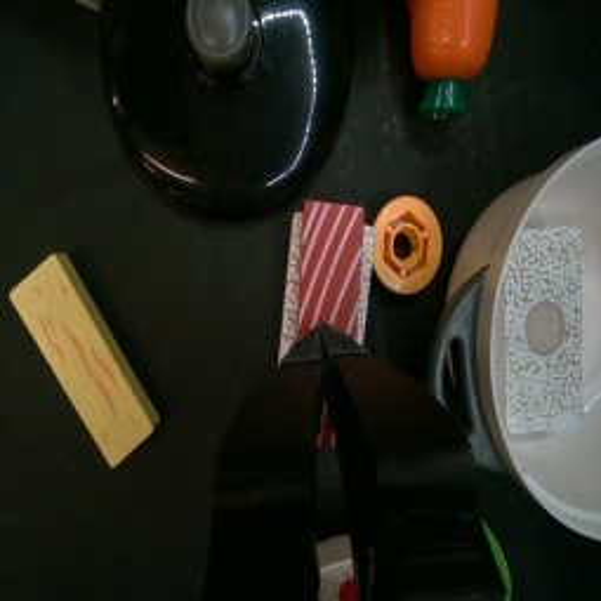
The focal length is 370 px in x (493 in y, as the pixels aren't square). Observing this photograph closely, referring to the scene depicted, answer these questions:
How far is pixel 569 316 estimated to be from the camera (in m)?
0.17

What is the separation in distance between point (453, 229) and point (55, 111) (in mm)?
197

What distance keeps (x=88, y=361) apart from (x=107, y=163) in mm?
71

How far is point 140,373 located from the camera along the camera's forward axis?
179mm

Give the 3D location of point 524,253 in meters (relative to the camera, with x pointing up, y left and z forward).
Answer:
(0.016, -0.099, 0.163)

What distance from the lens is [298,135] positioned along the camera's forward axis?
0.557 ft

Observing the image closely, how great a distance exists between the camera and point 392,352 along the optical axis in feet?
0.60

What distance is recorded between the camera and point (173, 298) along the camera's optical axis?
0.18 metres

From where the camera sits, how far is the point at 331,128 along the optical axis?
0.17 meters

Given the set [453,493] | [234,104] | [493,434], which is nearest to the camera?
[453,493]

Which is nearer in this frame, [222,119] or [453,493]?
[453,493]

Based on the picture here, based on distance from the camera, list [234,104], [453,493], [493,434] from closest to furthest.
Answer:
[453,493]
[493,434]
[234,104]

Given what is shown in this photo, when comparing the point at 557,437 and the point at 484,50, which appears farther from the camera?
the point at 557,437

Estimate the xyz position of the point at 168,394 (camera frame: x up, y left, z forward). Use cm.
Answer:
(-3.5, 6.4, 18.0)

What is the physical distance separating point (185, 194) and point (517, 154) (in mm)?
164

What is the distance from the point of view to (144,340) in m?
0.18

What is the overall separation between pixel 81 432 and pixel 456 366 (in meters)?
0.17

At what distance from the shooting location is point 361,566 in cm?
10.0

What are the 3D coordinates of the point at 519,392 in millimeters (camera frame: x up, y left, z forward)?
(-31, -100, 167)

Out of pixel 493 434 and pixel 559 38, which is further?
pixel 559 38

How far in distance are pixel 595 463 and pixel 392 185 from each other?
0.14 m

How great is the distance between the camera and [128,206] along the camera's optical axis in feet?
0.58
